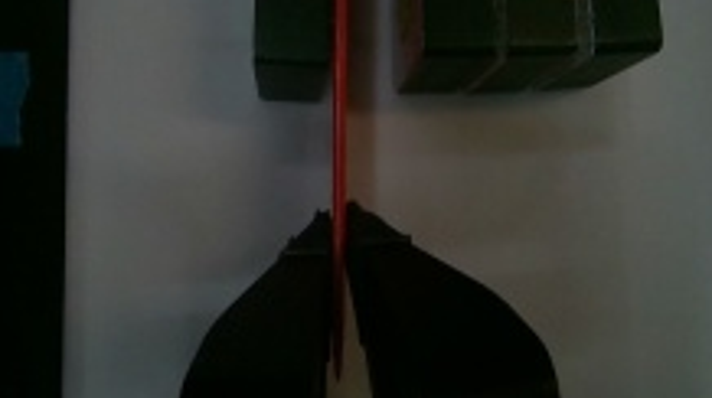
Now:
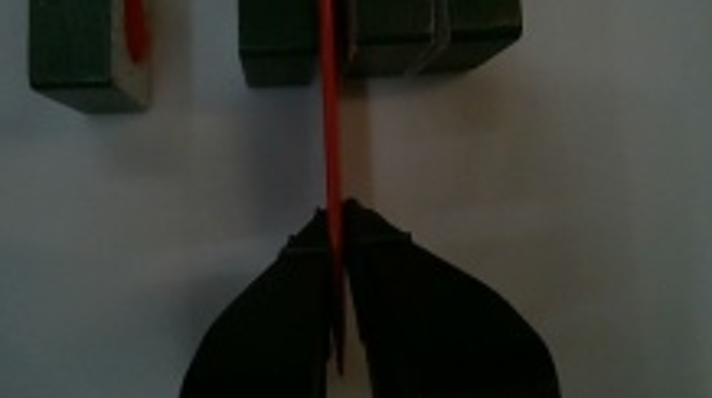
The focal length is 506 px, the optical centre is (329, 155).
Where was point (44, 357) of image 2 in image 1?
[137, 328]
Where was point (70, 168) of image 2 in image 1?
[173, 137]
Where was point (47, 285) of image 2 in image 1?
[144, 255]
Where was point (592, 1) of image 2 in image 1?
[703, 18]
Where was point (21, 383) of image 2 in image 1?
[113, 353]
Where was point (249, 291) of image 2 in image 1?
on the gripper
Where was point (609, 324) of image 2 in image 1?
out of view
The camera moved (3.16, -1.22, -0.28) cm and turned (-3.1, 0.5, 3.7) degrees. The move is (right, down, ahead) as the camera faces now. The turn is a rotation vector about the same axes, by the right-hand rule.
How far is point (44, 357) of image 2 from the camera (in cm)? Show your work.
Same point in image 1: (137, 328)
Lens distortion: small, but non-square pixels can throw off triangulation
Estimated depth ≈ 15.2 cm
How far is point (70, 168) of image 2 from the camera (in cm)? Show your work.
Same point in image 1: (173, 137)
Lens distortion: small
With the camera's turn undone = (173, 137) rotated by (3.1, -0.5, -3.7) degrees = (166, 120)
Shift in x = 166 − 70 = 96 px
Pixels from centre = 166 − 329 = -163 px
Depth = (focal length × move right − pixels from centre × move ahead) / shift = (506 × 3.16 − (-163) × (-0.28)) / 96 = (1598.96 − 45.64) / 96 = 1553.32 / 96 = 16.2 cm
